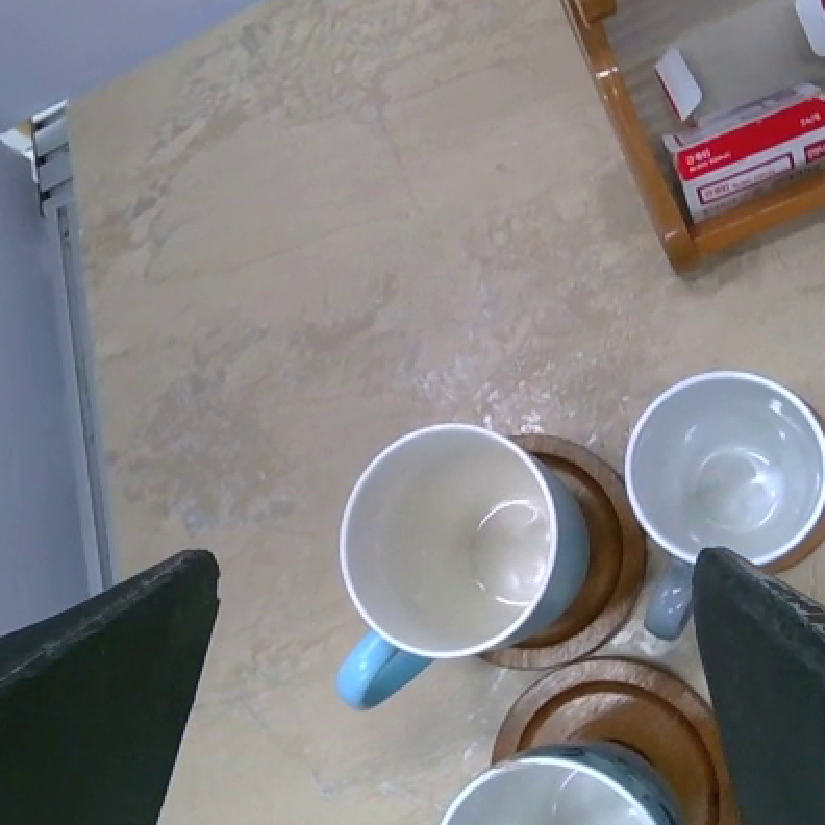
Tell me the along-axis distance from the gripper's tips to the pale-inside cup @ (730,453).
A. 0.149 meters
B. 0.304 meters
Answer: A
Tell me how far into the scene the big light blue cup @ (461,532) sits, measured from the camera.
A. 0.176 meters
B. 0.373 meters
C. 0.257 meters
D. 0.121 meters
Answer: B
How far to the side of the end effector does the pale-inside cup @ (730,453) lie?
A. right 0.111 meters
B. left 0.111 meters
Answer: A
